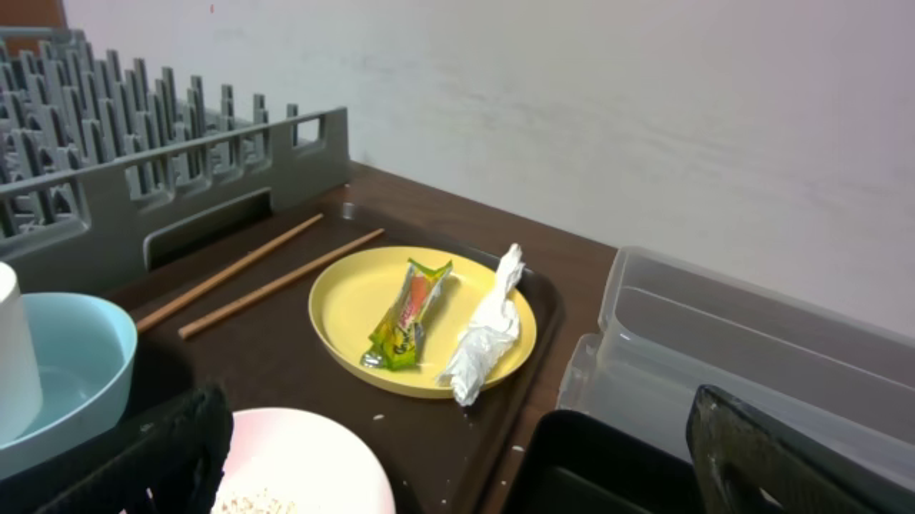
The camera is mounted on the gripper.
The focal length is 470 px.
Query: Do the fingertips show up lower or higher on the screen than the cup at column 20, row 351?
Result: lower
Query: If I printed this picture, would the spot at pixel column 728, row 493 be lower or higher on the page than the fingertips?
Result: lower
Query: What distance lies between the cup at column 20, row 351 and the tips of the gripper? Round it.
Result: ~25 centimeters
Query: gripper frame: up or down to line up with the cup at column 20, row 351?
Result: down
